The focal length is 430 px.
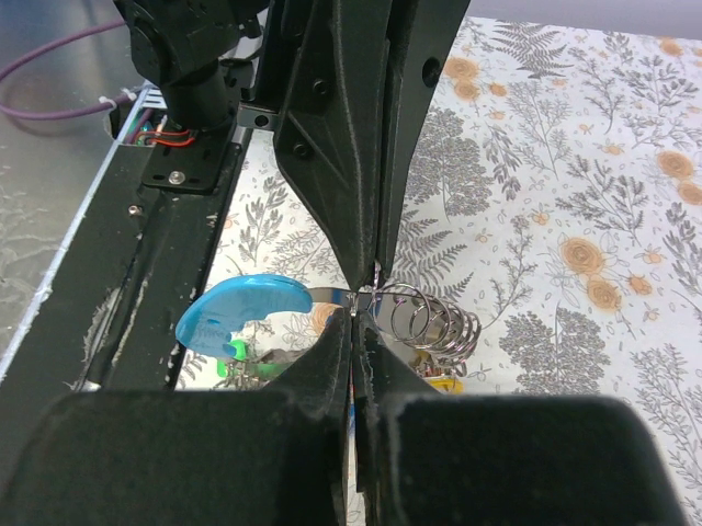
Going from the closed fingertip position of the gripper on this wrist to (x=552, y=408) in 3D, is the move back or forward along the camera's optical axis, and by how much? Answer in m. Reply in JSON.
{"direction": "back", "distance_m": 0.116}

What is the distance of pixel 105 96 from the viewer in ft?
1.535

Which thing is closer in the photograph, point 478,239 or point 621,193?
point 478,239

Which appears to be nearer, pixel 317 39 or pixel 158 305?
pixel 317 39

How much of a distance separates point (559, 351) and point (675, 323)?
4.40 inches

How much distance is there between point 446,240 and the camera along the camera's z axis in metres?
0.398

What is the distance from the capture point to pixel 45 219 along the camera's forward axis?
0.385 meters

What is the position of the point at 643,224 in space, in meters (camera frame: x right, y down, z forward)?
(0.284, -0.043, 0.418)

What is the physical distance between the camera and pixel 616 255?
0.398 meters

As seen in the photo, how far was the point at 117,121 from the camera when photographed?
45.3 cm

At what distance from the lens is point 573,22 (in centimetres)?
59.7

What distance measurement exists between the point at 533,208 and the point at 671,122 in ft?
0.772

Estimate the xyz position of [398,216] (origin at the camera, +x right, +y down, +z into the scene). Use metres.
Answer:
(0.016, -0.019, 0.156)

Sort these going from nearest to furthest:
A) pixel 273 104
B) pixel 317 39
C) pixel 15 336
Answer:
pixel 317 39 < pixel 273 104 < pixel 15 336

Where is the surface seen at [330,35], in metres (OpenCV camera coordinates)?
(-0.009, -0.084, 0.153)

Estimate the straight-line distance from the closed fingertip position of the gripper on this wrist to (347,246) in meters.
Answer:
0.028

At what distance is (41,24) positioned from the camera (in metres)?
0.525

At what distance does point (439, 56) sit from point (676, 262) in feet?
1.220

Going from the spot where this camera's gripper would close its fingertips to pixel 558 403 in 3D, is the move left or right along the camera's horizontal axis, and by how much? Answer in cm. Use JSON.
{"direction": "right", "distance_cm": 1.7}

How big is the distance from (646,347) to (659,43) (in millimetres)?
459

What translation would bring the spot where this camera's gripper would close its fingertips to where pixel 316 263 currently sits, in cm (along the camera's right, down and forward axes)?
(-3.3, -2.2, 23.0)

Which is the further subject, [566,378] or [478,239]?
[478,239]

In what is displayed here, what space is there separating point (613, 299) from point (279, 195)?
0.319 meters

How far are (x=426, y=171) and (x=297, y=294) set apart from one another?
1.008 ft

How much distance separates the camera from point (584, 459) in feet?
0.102

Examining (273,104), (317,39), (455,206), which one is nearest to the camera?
(317,39)

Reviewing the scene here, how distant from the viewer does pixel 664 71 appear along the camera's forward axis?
54.2 cm
